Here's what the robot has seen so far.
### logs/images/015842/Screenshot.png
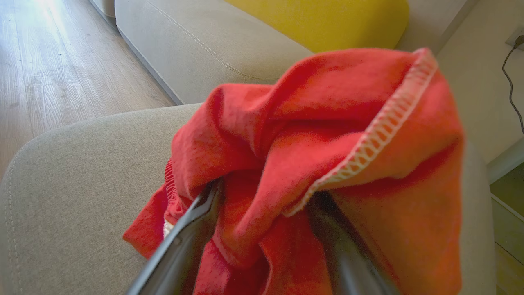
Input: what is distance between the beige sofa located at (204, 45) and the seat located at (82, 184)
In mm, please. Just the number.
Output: 468
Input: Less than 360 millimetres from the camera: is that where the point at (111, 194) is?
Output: Yes
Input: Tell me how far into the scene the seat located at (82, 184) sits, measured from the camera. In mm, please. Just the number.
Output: 165
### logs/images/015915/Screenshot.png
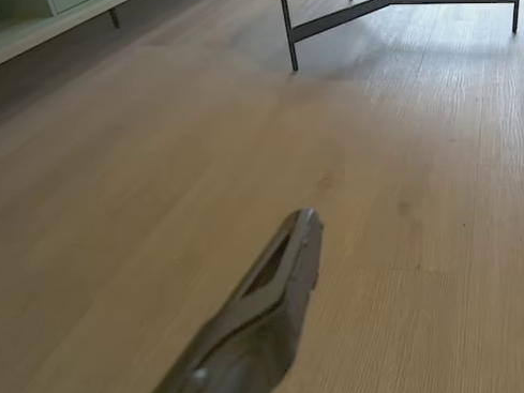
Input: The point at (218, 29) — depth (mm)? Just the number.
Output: 1852
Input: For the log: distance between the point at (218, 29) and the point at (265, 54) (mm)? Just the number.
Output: 327
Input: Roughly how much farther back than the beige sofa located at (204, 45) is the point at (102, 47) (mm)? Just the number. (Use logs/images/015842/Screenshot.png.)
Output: 479
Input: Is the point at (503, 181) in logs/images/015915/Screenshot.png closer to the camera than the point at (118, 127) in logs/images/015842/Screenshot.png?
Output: No
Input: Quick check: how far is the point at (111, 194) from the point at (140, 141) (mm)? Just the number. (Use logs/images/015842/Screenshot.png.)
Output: 65
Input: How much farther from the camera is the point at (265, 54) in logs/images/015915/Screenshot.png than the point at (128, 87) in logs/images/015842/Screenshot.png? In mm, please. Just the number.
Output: 770
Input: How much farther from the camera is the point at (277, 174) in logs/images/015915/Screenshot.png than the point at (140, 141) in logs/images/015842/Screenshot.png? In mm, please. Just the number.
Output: 871
